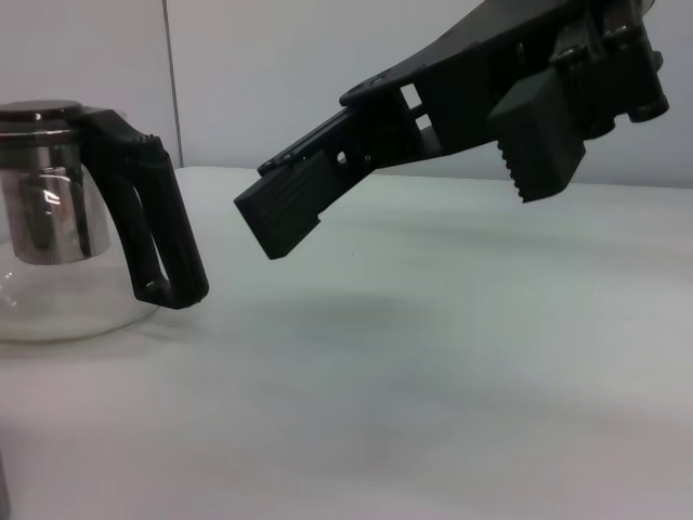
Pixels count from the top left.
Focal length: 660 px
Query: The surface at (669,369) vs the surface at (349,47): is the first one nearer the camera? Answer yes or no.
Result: yes
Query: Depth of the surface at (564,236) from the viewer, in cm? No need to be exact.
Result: 52 centimeters
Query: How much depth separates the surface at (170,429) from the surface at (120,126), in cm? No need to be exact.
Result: 5 centimeters
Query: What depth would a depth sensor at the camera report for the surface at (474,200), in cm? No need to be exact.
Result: 62 centimeters
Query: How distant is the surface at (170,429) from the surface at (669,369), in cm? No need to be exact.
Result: 24 centimeters
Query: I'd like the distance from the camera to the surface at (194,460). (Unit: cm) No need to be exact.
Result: 27 centimeters
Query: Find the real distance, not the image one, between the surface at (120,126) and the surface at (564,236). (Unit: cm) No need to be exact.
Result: 35 centimeters
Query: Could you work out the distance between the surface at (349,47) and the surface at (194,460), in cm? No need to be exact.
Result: 54 centimeters
